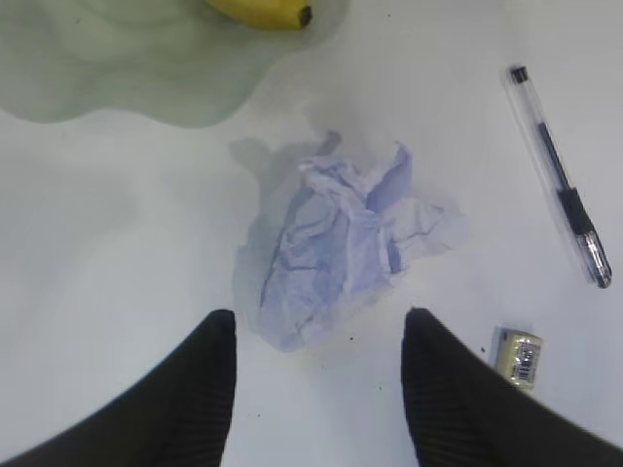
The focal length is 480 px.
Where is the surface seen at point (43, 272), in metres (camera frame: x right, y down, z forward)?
(-0.140, 0.029, 0.253)

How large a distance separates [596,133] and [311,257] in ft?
0.691

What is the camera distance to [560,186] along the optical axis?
0.308 meters

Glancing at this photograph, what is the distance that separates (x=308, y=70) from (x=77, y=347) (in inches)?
7.78

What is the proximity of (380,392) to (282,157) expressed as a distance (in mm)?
152

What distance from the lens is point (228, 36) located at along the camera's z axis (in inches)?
10.47

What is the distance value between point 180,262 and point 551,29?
0.880 ft

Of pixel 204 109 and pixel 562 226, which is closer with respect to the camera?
pixel 204 109

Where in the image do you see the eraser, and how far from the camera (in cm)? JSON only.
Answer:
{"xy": [516, 357], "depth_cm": 29.6}

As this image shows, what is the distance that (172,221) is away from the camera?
0.264m

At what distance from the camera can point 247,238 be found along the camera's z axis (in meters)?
0.272

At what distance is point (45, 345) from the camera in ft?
0.833

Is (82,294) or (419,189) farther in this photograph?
(419,189)

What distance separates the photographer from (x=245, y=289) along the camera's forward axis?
10.73 inches

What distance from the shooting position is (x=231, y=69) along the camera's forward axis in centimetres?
26.8

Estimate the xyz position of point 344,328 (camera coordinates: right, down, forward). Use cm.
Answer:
(1.9, 6.6, 28.3)

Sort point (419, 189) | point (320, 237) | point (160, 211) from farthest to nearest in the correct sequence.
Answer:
1. point (419, 189)
2. point (160, 211)
3. point (320, 237)

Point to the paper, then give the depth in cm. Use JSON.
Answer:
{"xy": [341, 244], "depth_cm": 23.0}

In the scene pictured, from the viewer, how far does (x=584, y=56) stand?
1.015 feet
